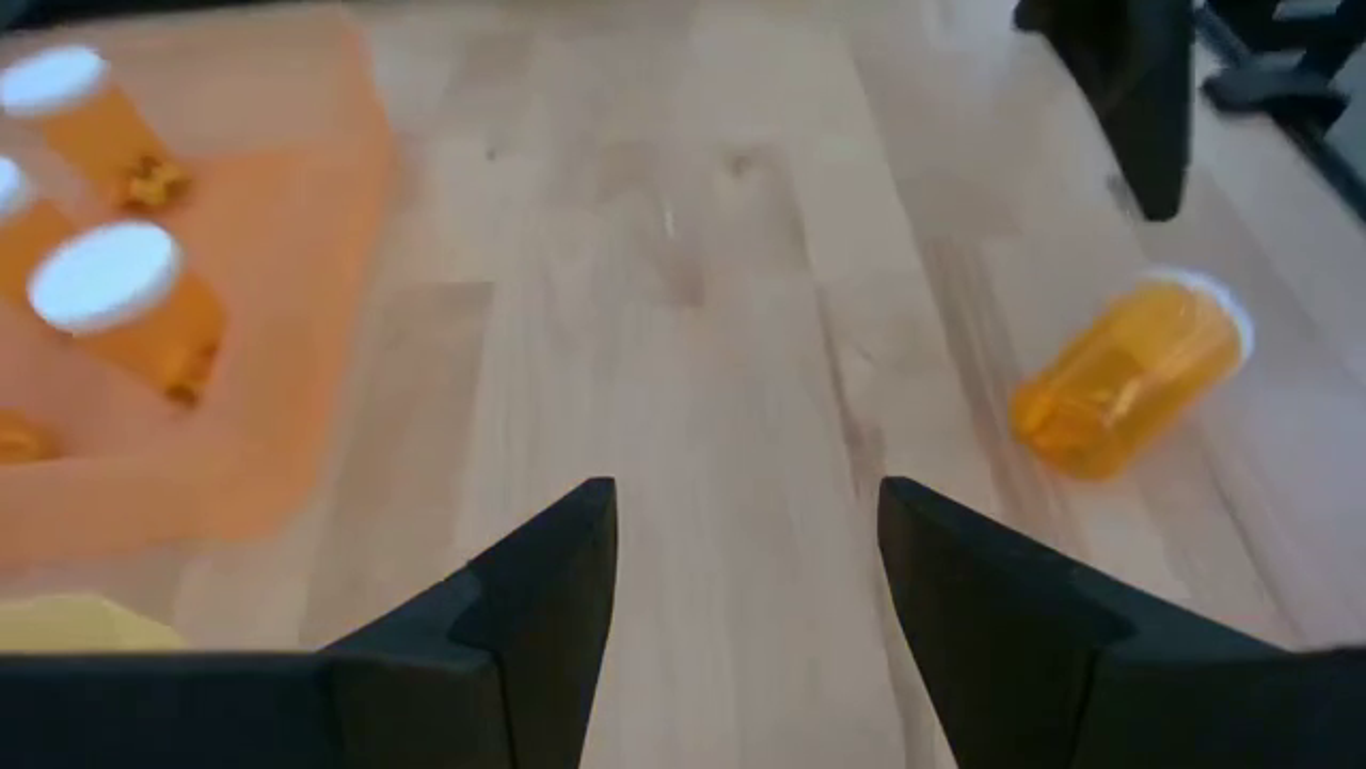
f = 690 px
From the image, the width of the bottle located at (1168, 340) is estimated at 39 millimeters.
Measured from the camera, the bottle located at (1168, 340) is 219 millimeters away.
